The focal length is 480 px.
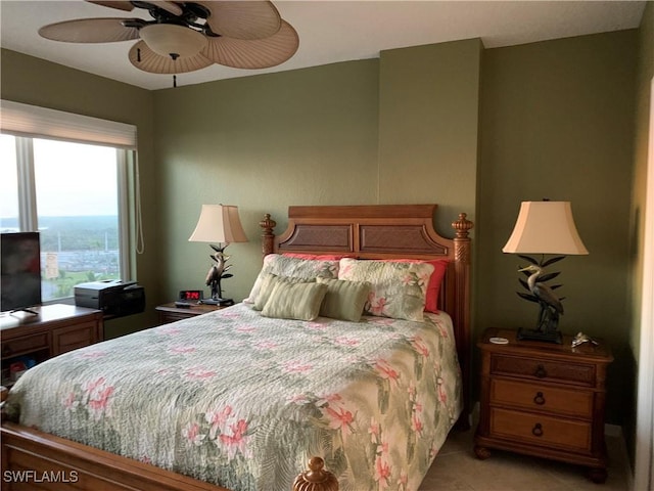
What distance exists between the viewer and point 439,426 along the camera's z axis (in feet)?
8.11

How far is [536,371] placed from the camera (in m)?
2.64

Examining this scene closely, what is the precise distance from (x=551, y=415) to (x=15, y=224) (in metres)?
3.73

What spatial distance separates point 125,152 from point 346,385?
3430mm

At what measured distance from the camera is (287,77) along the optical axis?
3.85 metres

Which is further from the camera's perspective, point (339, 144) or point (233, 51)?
point (339, 144)

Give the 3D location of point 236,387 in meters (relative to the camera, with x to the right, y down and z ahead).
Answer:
(-0.33, 0.51, 1.74)

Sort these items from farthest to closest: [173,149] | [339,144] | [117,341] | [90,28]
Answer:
[173,149], [339,144], [117,341], [90,28]

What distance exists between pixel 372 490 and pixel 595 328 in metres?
2.09

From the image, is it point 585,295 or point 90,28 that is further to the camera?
point 585,295

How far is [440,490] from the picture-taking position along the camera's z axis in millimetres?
2449

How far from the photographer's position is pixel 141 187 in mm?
4383

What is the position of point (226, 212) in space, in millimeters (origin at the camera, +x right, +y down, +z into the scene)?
(-791, -261, 3779)

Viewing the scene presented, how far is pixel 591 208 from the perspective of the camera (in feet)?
9.92

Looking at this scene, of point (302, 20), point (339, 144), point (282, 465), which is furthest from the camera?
point (339, 144)

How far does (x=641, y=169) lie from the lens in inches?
101

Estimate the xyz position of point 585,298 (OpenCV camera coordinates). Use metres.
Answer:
(1.64, 0.33, 3.05)

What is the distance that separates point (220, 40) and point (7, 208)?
7.60 feet

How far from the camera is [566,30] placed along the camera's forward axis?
293 cm

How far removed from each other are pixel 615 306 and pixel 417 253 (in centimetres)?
125

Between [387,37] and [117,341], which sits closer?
[117,341]

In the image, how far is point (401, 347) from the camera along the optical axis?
2.28m

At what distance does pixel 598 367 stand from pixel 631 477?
581 mm
